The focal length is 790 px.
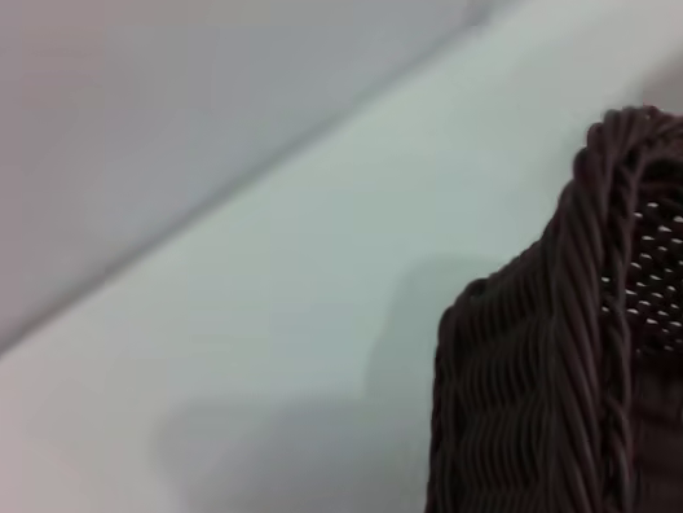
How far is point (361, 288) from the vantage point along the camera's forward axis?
461 millimetres

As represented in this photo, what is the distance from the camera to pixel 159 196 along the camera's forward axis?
1.524ft

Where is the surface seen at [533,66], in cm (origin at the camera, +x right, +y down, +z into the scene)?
(13.0, -12.9, 53.7)

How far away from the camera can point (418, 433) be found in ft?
1.36

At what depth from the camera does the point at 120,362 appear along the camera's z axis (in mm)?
458

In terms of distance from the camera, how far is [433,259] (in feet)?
1.53

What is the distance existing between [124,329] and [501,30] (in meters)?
0.32

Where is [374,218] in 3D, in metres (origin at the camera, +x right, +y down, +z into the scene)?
(0.020, -0.024, 0.484)

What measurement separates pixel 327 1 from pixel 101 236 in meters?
0.19

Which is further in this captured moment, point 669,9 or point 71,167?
point 669,9

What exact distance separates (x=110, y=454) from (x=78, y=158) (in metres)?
0.16

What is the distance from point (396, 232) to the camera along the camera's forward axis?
1.568 ft

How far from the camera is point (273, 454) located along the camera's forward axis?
420 millimetres

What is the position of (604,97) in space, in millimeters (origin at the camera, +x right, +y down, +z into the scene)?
(173, -104, 522)

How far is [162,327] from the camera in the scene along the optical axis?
0.47 metres

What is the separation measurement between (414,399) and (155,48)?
225 millimetres

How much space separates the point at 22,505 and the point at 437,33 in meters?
0.39

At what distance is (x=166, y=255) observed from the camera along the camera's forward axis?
48.4 cm

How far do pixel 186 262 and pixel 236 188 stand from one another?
0.188ft
